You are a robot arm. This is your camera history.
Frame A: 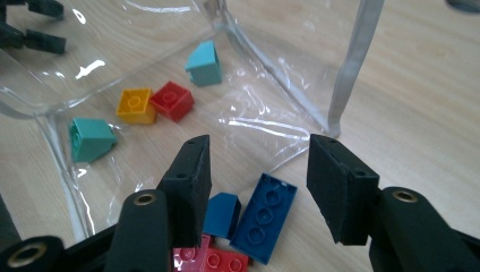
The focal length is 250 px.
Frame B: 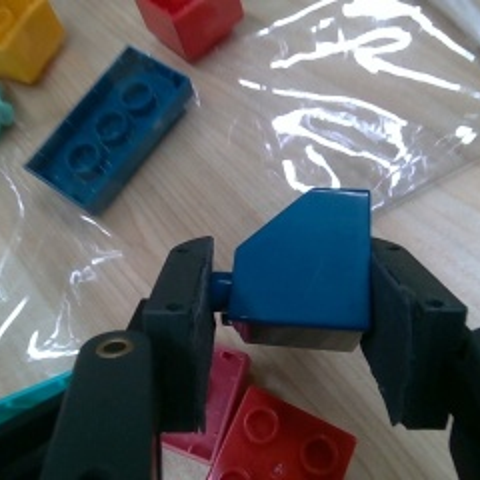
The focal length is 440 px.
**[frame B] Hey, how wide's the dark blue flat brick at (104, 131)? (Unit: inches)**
1.4 inches

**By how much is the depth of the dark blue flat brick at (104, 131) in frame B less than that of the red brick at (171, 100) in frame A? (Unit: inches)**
3.0 inches

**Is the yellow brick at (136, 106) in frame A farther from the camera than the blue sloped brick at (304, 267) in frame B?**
yep

